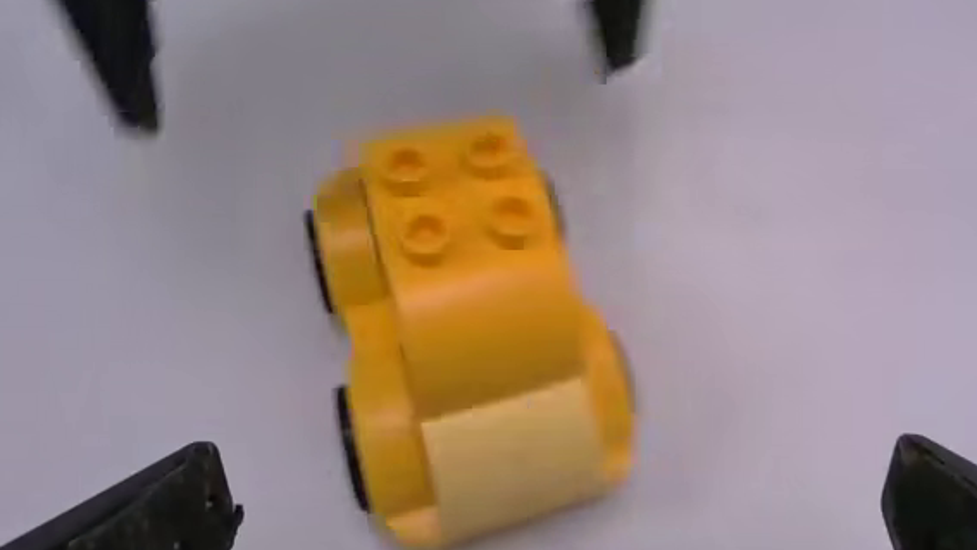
<question>distance from camera to the orange-yellow build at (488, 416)? Roughly is fine.</question>
<answer>~12 centimeters</answer>
